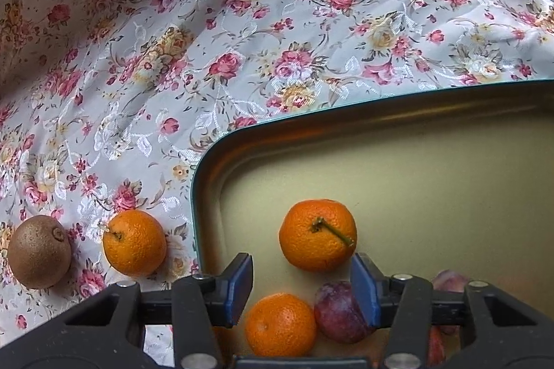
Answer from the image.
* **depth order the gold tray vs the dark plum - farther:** gold tray
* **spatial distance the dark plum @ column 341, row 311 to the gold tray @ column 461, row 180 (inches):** 4.7
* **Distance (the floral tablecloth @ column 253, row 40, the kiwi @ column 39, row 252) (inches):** 8.8
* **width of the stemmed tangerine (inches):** 1.7
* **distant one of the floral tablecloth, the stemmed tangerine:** floral tablecloth
